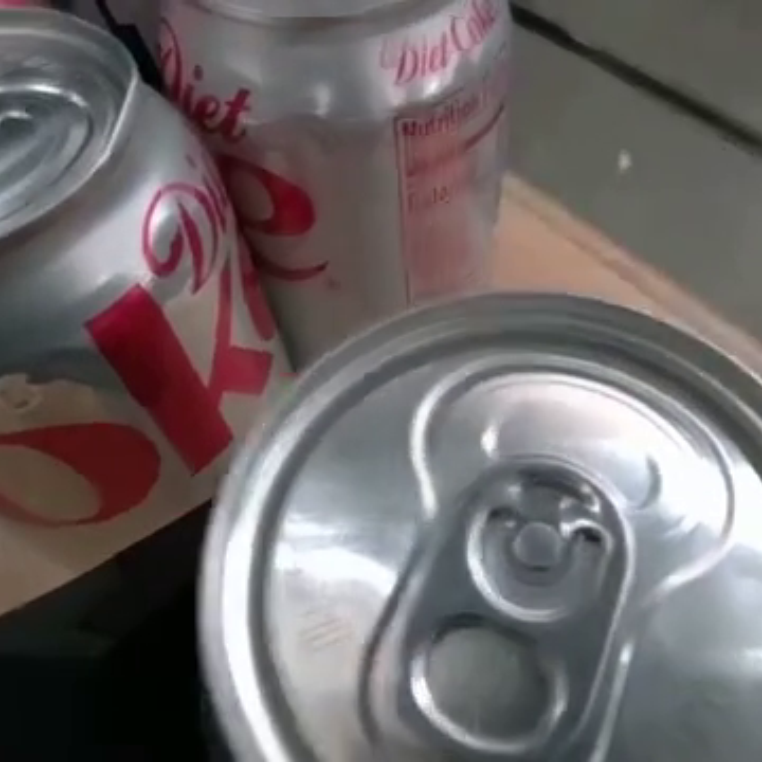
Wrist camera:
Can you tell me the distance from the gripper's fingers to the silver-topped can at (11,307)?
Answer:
Distance from the claw tips to the silver-topped can at (11,307) is estimated at 3 in.
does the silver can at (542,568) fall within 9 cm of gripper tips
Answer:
Yep.
